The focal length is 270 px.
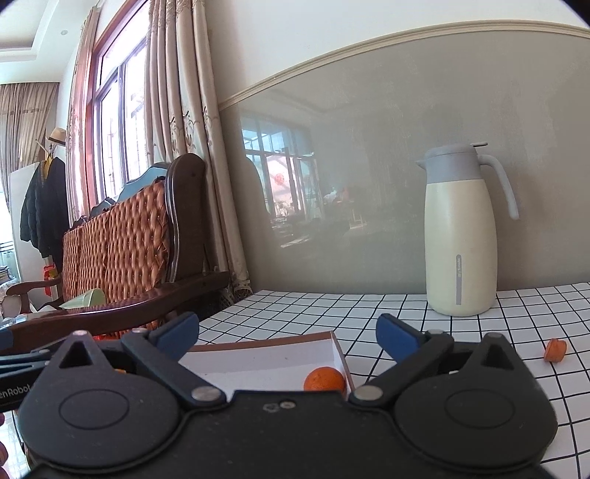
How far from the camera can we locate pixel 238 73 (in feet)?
2.27

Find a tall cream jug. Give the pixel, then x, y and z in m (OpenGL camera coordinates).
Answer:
(459, 236), at (0.254, 0.021, -0.353)

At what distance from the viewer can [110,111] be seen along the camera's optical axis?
1.49 meters

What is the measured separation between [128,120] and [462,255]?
1717 mm

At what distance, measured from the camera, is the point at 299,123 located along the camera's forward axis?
0.61m

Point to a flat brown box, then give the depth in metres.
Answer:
[334, 345], 0.310 metres

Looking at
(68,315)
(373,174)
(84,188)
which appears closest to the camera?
(68,315)

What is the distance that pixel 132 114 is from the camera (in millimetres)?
1273

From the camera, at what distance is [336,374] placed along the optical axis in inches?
9.98

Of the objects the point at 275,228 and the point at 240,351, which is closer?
the point at 240,351

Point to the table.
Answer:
[408,318]

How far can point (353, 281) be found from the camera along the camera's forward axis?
2.011 feet

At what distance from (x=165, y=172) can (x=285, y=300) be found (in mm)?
511

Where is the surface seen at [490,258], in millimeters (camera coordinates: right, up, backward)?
(315, -13, -346)

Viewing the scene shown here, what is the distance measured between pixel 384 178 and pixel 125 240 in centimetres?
77.7

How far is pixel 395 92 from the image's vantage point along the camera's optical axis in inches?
18.68

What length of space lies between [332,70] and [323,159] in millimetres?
224

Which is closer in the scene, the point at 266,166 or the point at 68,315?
the point at 68,315

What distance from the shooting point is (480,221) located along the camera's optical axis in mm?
340

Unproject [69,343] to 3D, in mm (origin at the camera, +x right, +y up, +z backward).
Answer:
(-72, -31, -65)
